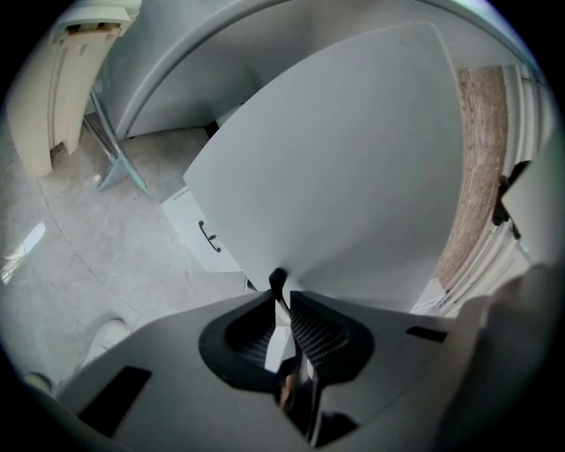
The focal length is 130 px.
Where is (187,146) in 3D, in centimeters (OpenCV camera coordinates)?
(-45.4, -37.0, 50.2)

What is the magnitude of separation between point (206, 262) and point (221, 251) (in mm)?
133

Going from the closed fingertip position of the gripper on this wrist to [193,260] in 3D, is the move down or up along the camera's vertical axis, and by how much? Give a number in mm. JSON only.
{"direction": "down", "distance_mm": 94}

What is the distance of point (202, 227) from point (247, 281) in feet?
1.721

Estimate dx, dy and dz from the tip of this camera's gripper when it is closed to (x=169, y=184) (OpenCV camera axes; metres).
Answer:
(-0.443, -0.203, 0.303)

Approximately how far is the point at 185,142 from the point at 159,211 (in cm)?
36.6

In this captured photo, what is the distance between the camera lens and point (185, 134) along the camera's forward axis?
19.19 inches

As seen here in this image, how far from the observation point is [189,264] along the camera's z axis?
0.439m

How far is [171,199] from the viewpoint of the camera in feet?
1.118

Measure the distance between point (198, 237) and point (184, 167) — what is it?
1.129ft

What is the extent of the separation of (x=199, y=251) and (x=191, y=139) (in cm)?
54.9

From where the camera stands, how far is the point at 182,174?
0.471 m

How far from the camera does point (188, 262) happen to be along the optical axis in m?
0.437

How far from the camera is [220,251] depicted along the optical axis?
15.70 inches

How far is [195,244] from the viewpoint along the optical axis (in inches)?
16.71

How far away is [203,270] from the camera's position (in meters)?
0.495

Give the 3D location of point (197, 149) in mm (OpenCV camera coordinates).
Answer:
(-437, -379, 561)

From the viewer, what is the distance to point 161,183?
0.380 m

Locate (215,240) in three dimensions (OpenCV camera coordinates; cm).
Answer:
(-20.4, 5.1, 37.8)

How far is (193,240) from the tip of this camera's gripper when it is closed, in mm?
439

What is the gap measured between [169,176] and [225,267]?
1.377ft
